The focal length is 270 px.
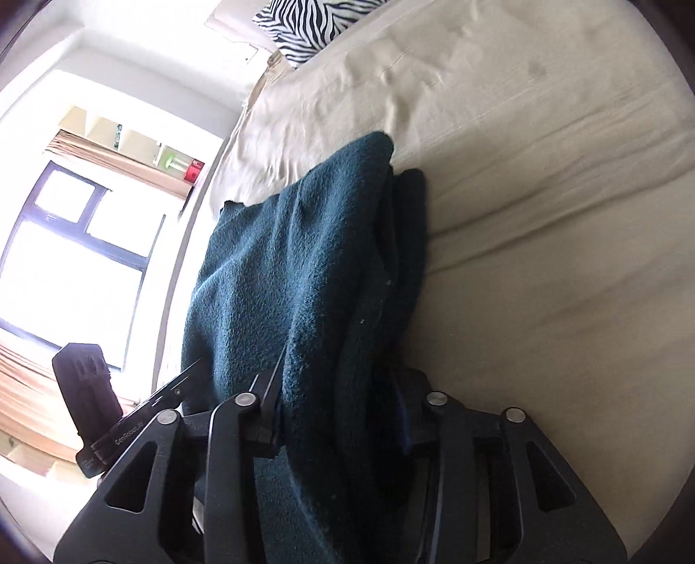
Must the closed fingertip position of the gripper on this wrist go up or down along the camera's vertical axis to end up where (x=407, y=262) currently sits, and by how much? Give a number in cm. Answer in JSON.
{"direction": "up", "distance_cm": 4.3}

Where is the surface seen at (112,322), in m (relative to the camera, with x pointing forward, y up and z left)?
(1.580, -0.359, 1.871)

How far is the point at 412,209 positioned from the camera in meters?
0.121

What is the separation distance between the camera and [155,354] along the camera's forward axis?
101.0 centimetres

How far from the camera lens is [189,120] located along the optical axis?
4.948 feet

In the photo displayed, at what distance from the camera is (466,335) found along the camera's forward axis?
0.280 ft

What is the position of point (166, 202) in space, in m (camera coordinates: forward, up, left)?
(1.974, 0.682, 1.572)

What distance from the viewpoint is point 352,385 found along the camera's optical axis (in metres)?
0.087

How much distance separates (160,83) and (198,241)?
2.059 m

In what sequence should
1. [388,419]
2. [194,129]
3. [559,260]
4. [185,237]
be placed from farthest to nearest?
[194,129], [185,237], [388,419], [559,260]

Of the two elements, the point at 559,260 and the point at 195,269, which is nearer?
the point at 559,260

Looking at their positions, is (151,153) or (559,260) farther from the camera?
(151,153)

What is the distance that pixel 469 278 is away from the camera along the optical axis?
0.300 ft

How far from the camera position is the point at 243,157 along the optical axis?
1.567 feet

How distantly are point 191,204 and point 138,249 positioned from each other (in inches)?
34.08

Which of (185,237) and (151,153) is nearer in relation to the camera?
(185,237)

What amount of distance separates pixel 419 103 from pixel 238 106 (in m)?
2.295

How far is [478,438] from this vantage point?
64mm

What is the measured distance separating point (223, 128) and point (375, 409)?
2.234 m

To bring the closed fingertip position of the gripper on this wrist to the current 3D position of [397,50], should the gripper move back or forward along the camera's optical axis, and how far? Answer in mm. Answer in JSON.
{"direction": "forward", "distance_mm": 78}

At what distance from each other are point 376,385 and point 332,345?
0.081 ft

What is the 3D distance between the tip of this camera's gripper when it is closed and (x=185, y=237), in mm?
1501

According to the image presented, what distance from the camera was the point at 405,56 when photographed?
19.4 cm

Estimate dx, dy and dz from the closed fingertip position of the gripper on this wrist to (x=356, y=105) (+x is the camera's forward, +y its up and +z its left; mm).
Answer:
(93, 205, -13)

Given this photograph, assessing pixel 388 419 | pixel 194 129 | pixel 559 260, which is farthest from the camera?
pixel 194 129

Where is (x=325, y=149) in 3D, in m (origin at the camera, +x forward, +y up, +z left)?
(0.232, 0.120, 0.014)

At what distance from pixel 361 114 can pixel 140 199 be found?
255.0 cm
